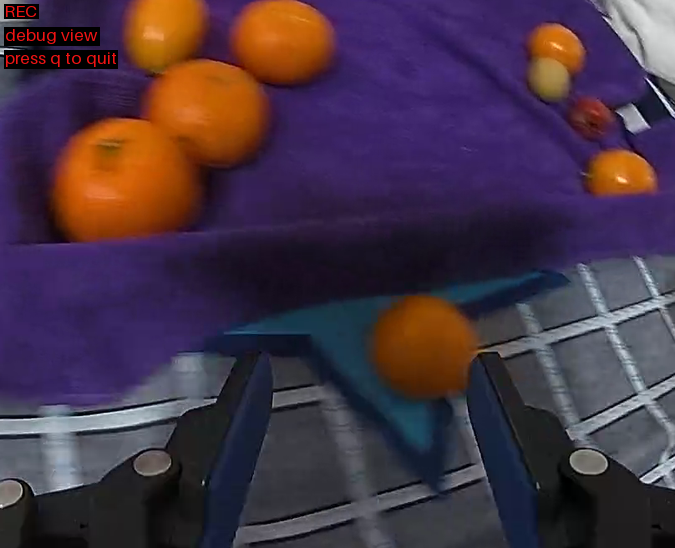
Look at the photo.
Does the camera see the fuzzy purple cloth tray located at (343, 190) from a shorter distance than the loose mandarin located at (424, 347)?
Nope

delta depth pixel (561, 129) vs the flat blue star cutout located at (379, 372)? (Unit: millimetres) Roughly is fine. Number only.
81

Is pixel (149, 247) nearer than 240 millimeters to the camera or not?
Yep

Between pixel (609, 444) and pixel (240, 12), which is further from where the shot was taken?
pixel (240, 12)

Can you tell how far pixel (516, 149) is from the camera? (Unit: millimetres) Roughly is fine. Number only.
230

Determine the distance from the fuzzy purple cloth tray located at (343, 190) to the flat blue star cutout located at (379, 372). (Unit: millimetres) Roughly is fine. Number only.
70

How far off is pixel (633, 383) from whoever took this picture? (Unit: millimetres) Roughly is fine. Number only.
188

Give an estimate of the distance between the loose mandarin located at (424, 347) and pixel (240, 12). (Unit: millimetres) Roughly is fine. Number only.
183

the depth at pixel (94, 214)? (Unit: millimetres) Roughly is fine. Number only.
128

